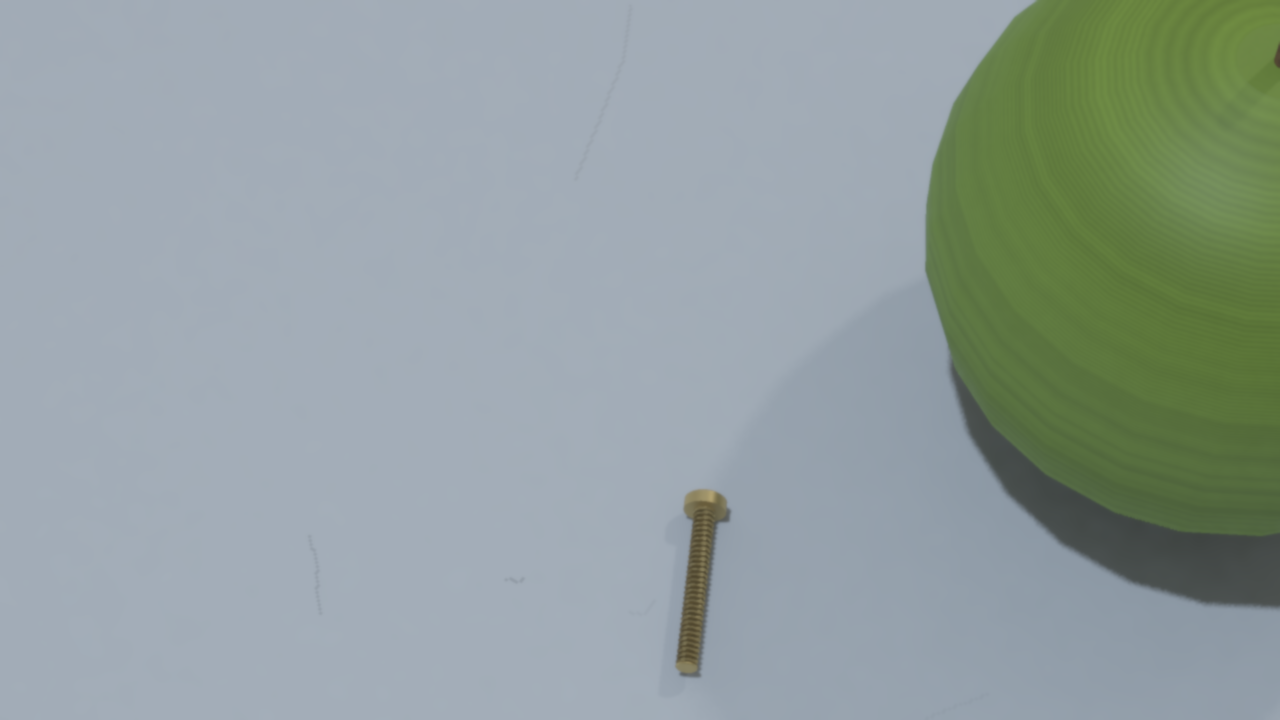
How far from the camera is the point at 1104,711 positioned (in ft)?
1.181

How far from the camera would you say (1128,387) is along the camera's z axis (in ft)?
1.076

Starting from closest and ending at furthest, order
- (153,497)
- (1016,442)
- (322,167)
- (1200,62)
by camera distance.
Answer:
(1200,62) < (1016,442) < (153,497) < (322,167)

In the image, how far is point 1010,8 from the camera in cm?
42.0

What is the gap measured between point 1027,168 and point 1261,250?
30mm

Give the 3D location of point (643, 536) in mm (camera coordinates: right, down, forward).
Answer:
(0, 23, 373)

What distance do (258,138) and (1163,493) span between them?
14.5cm

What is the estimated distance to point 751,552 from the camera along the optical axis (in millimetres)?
372

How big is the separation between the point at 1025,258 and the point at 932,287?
0.026 m

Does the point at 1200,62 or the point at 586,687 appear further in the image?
the point at 586,687

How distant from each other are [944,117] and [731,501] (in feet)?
0.233

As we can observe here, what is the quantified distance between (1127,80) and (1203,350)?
33 millimetres

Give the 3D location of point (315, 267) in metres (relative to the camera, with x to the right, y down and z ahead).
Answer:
(-0.046, -0.013, 0.396)

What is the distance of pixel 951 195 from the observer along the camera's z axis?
34.5 cm

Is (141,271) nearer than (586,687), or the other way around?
(586,687)

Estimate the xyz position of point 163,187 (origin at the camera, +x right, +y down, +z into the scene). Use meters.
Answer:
(-0.068, -0.025, 0.403)

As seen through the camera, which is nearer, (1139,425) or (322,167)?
(1139,425)

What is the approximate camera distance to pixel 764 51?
16.36 inches

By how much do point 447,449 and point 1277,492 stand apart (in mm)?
112

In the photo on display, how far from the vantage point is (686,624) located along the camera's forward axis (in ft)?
1.187

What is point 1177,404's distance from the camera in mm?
327

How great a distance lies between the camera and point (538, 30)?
0.418 meters

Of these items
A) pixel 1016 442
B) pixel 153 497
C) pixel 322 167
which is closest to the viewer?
pixel 1016 442
